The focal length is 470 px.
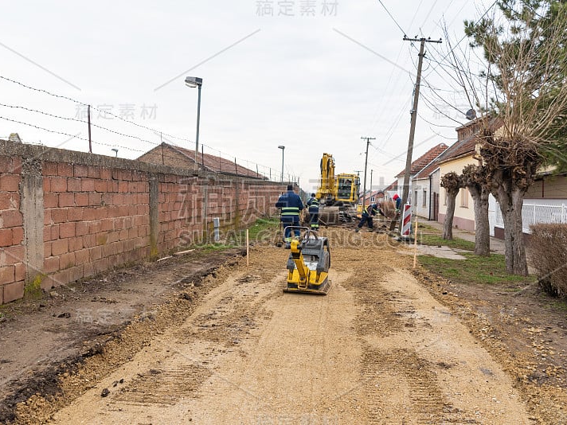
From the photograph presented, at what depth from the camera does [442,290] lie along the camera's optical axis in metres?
8.72

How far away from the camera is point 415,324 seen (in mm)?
6462

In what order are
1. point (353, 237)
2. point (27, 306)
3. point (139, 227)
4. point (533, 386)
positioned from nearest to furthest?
point (533, 386)
point (27, 306)
point (139, 227)
point (353, 237)

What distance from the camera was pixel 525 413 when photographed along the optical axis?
3.87 meters

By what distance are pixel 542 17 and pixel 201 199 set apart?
10162 millimetres

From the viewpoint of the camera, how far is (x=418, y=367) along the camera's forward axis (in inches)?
191

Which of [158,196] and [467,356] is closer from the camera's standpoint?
[467,356]

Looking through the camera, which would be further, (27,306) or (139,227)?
(139,227)

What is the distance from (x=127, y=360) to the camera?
505 centimetres

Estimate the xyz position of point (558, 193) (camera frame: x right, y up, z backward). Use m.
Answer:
(10.33, 0.73, -17.46)

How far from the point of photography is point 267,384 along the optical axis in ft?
14.4

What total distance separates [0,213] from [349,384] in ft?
16.2

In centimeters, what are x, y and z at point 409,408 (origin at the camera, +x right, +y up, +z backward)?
(106, -164, -393)

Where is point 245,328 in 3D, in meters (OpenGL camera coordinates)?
(-0.49, -1.52, -6.21)

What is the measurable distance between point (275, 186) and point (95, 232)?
2224 centimetres

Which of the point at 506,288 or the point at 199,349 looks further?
the point at 506,288

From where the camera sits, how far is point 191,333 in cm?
602

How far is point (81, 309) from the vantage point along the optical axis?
22.0 feet

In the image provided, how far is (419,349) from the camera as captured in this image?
5399mm

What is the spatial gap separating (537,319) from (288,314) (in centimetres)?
360

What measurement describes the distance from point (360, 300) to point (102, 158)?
5.38 m

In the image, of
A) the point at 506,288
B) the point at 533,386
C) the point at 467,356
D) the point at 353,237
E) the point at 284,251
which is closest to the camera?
the point at 533,386

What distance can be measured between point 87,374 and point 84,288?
11.7ft
